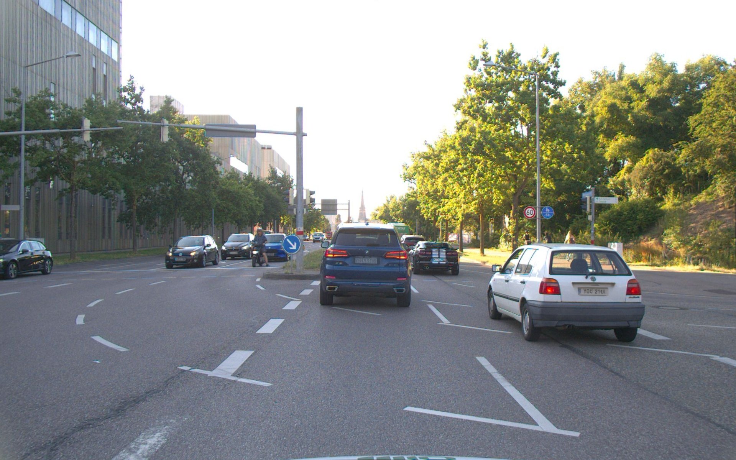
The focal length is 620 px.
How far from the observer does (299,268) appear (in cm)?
2428

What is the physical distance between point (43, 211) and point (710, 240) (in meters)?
44.2

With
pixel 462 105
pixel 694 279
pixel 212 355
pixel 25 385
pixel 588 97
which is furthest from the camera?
pixel 588 97

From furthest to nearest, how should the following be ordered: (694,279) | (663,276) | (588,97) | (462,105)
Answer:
(588,97)
(462,105)
(663,276)
(694,279)

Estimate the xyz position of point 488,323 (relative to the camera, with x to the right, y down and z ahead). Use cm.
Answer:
(204, 165, 1096)

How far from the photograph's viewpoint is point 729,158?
106 feet

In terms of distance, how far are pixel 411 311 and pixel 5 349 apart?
7.20 metres

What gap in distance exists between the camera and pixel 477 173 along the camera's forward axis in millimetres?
36066

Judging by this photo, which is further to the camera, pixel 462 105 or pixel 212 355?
pixel 462 105

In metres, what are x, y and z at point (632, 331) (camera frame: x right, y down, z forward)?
(3.81, 1.48, 9.12)

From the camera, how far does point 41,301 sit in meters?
14.8

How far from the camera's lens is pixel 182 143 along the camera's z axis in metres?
54.5

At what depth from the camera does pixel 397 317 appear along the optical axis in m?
11.6

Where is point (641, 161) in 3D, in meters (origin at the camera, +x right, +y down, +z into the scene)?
(18.86, -4.37, 43.71)

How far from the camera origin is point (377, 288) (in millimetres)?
12134

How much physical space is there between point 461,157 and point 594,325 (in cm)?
3164

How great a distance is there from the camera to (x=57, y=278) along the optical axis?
23638 mm

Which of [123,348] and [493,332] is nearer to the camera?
[123,348]

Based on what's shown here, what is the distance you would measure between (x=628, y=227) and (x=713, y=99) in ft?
30.8

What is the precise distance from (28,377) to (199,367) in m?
1.79

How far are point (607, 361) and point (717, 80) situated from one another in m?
31.9

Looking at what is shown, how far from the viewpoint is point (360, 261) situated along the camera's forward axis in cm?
1225

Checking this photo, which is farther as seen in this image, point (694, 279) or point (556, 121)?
point (556, 121)
